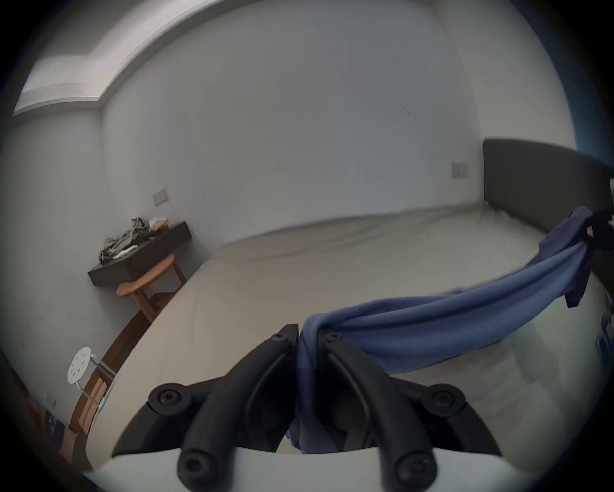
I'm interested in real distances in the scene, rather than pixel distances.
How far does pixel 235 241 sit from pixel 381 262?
950 millimetres

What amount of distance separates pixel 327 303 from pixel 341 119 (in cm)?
95.9

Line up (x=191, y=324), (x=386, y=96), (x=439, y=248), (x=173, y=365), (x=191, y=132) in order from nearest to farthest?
(x=173, y=365), (x=191, y=324), (x=439, y=248), (x=386, y=96), (x=191, y=132)

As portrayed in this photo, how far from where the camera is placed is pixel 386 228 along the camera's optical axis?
882mm

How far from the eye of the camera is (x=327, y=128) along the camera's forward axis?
88.9cm

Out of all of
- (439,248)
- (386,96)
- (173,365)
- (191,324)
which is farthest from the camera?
(386,96)

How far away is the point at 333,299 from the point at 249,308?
27.1cm

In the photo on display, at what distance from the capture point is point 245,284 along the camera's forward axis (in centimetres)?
68.6

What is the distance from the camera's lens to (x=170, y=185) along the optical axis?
1048mm

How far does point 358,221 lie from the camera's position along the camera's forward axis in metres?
1.012

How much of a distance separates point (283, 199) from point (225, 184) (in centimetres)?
39.7

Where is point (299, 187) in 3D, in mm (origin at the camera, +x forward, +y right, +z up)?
(1046, -46, 350)

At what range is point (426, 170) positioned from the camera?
938 mm

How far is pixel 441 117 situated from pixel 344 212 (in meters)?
0.958

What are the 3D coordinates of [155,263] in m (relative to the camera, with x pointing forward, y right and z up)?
(0.843, -0.908, -0.103)

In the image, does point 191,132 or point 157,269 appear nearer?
point 157,269

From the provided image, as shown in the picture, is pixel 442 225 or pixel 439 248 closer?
pixel 439 248

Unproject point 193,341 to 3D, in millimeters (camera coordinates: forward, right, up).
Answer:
(441, -351, -291)

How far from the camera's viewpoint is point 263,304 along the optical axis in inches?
22.01

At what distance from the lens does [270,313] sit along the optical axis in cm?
51.5

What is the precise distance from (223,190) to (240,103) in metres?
0.573

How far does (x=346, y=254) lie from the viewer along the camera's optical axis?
74.3 centimetres

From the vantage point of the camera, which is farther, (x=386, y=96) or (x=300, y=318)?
(x=386, y=96)
